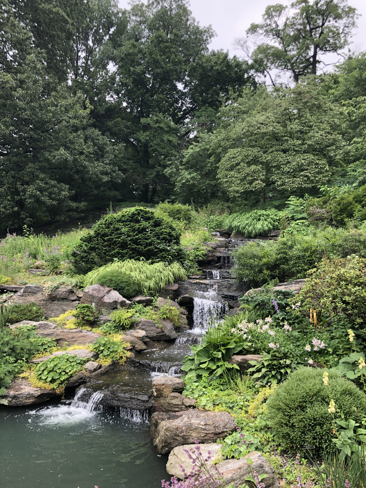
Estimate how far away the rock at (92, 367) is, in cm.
536.7
